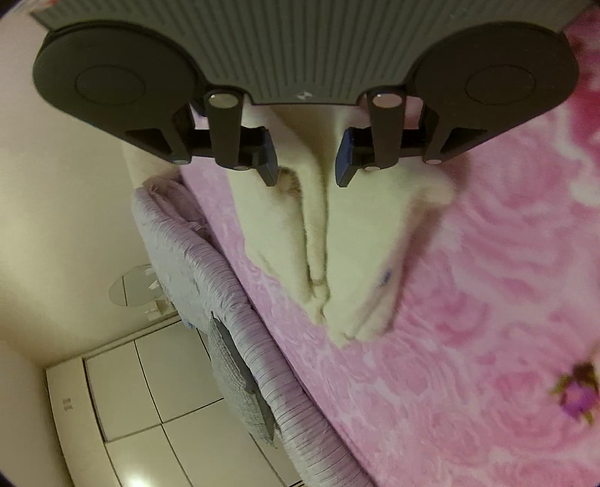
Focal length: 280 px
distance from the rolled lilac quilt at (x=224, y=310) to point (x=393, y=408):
625 millimetres.
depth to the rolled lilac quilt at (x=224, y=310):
823 millimetres.
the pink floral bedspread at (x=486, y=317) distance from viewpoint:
150 millimetres.
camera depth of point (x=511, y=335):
133 millimetres.
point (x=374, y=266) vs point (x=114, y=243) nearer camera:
Point (x=374, y=266).
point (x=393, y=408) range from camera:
312 millimetres.
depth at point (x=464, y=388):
184 millimetres.
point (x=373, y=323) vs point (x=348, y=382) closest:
Point (x=373, y=323).
